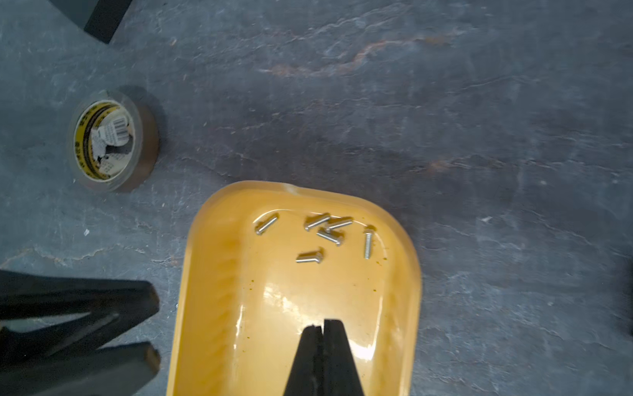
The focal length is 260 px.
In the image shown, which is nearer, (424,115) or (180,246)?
(424,115)

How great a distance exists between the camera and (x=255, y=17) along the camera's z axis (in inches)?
10.19

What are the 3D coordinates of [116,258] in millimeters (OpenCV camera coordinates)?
(-220, 62, 289)

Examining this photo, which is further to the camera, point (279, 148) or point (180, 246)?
point (180, 246)

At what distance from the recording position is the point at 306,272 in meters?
0.23

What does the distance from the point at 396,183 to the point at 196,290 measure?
18.0 cm

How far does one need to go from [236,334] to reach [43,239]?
269mm

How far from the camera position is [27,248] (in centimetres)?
32.0

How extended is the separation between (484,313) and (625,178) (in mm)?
138

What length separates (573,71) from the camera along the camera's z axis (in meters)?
0.20

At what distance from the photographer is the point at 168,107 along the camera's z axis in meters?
0.28

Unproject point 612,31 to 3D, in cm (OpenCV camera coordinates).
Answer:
(22.4, -11.7, 18.9)

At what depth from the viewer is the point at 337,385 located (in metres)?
0.07

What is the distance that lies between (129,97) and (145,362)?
0.27m

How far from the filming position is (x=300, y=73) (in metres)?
0.25

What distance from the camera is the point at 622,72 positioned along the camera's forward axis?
187 millimetres

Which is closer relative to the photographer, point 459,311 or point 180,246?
point 459,311

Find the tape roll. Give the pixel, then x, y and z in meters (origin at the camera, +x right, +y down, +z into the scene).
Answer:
(113, 145), at (-0.222, -0.054, 0.289)
